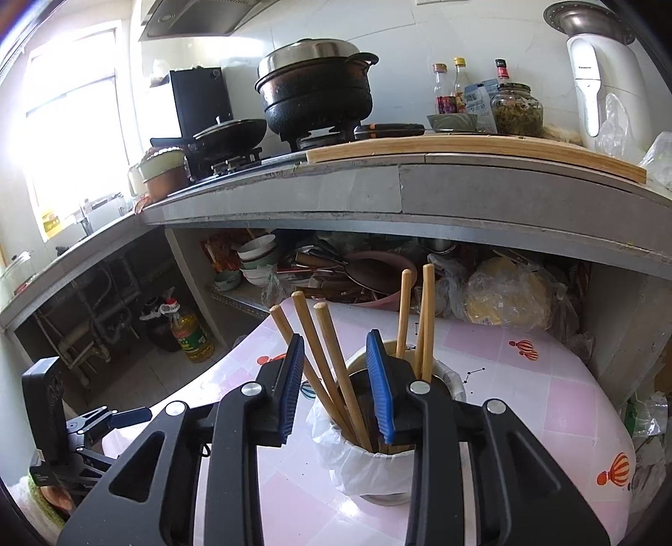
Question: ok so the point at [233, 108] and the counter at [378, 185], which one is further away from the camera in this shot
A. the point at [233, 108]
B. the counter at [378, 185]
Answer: A

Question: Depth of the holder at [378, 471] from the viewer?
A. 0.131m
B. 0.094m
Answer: A

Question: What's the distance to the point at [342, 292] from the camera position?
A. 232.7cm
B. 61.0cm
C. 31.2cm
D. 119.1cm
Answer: B

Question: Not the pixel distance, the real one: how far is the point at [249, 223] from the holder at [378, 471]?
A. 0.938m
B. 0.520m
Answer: B

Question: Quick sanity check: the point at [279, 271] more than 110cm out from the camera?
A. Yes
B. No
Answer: B

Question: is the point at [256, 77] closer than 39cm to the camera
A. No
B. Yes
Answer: A

